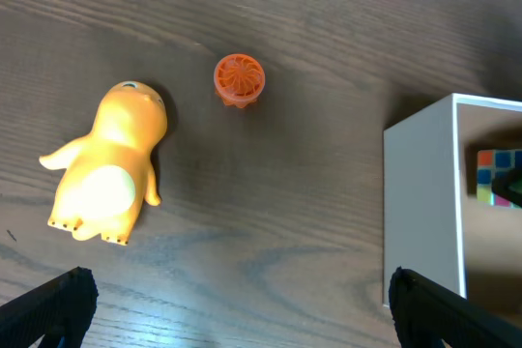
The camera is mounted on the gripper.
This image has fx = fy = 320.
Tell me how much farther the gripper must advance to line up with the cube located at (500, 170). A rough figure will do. About 8 inches, forward only.
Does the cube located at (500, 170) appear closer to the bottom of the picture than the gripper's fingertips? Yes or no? No.
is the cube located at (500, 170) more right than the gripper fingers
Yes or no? Yes.
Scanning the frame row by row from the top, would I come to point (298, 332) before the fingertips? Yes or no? No.
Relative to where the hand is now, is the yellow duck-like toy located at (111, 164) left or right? I'd say left.
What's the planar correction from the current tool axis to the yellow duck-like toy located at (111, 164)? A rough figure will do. The gripper should go 4 inches left and 1 inch down.
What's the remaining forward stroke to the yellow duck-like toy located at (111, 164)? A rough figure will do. 6 inches along the approach axis.
